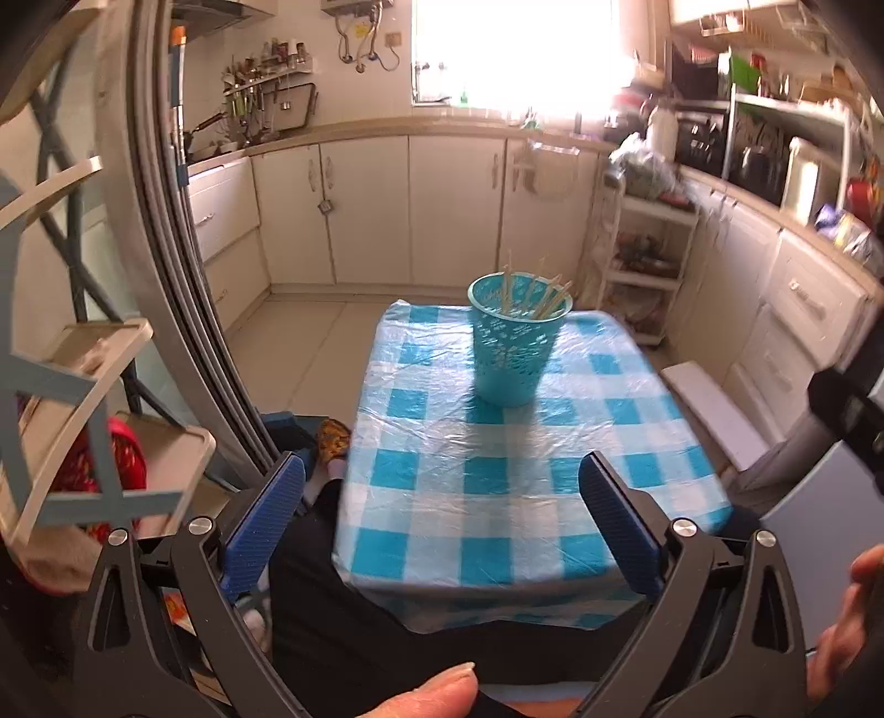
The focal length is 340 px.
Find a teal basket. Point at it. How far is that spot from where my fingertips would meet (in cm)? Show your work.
Where the fingertips would meet: pixel (438, 447), depth ≈ 13.1 cm
Teal basket: pixel (511, 347), depth ≈ 41.2 cm
Ahead = object depth − fingertip depth = 41.2 − 13.1 = 28.1 cm
Right of the fingertips ≈ 8.8 cm
Down from the fingertips ≈ -4.9 cm
Total distance = √(ahead² + right² + down²) = √(28.1² + 8.8² + (-4.9)²) = 29.9 cm
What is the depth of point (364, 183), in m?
1.220
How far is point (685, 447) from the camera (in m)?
0.397
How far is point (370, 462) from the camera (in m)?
0.408
